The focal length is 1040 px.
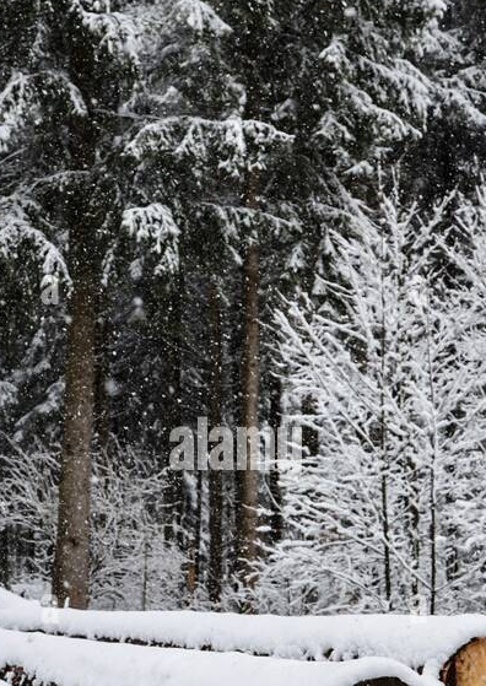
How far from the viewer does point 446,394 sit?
1176 centimetres

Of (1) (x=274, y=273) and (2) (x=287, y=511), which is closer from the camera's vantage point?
(2) (x=287, y=511)

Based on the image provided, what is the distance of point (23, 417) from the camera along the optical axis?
2199 centimetres

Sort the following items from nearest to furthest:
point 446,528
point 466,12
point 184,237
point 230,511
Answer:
point 446,528 → point 184,237 → point 466,12 → point 230,511

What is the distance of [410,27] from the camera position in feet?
51.3

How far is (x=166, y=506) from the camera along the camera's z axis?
2110 cm

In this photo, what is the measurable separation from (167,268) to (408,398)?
3.80 m

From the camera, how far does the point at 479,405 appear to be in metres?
11.4

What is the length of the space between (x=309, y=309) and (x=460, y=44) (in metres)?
7.24

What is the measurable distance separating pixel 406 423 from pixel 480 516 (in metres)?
1.72

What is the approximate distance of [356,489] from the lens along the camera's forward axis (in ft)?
39.4

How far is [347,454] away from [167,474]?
9.93 m

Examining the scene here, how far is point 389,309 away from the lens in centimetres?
1193

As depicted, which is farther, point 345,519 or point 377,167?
point 377,167

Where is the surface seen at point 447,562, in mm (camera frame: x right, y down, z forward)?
(2451, 2633, 12215)

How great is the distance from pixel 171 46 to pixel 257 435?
561 centimetres

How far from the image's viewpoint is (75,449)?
14.4 m

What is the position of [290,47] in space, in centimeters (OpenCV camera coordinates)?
(67, -410, 1559)

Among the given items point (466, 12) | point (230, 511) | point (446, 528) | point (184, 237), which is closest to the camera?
point (446, 528)

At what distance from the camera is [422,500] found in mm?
11536

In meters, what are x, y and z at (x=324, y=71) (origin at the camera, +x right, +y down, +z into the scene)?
(1.15, -3.76, 15.54)

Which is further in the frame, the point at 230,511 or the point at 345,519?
the point at 230,511

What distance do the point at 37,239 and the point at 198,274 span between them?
8.21 ft
